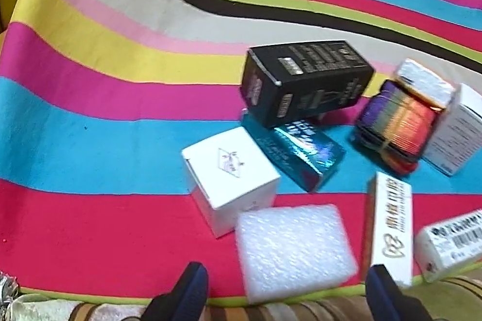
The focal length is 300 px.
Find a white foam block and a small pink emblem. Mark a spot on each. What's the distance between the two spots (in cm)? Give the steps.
White foam block: pixel (295, 252), depth ≈ 15.7 cm
Small pink emblem: pixel (228, 160), depth ≈ 15.9 cm
Difference in the image plane ≈ 6.0 cm
Depth difference = 15.9 − 15.7 = 0.2 cm
Distance = √(difference in the image plane² + depth difference²) = √(6.0² + 0.2²) = 6.0 cm
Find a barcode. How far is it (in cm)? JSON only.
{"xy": [458, 243], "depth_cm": 18.3}
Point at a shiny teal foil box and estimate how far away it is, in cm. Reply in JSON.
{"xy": [300, 148], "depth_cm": 19.9}
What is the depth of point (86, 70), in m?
0.219
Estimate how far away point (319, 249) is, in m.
0.162
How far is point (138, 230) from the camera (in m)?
0.177
